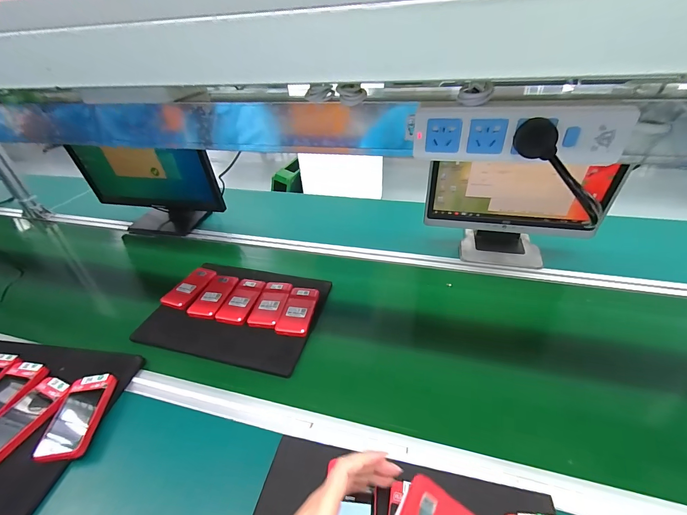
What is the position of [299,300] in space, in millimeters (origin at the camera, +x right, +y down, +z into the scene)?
(-93, 91, 667)

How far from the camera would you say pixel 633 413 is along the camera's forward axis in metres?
0.879

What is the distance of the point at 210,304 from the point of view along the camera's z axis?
671mm

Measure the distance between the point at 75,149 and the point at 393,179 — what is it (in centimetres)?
190.6

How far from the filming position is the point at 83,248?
133.1 centimetres

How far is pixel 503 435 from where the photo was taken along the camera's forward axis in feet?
3.270

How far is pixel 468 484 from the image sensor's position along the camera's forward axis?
38.2 centimetres

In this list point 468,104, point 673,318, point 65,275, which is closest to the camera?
point 468,104

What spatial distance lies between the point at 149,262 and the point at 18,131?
2.642 feet

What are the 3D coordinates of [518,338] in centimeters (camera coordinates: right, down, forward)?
(54.7, 25.2, 98.0)

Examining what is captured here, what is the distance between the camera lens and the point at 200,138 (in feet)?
4.005

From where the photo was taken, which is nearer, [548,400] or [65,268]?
[548,400]

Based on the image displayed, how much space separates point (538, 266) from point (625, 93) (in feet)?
1.762

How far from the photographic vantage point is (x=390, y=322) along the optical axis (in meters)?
2.589

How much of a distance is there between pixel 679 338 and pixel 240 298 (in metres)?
1.061

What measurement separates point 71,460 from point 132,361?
6.35 inches

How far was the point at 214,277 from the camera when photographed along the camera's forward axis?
74.4 centimetres

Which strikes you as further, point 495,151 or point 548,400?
point 548,400

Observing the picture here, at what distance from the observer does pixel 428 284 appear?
3.332 feet

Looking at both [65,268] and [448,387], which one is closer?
[448,387]

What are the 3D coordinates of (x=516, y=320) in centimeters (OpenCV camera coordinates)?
(53.0, 19.5, 96.5)

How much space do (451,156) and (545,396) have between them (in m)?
0.991

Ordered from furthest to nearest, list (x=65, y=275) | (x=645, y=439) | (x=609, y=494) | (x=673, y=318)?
(x=65, y=275) > (x=645, y=439) > (x=673, y=318) > (x=609, y=494)
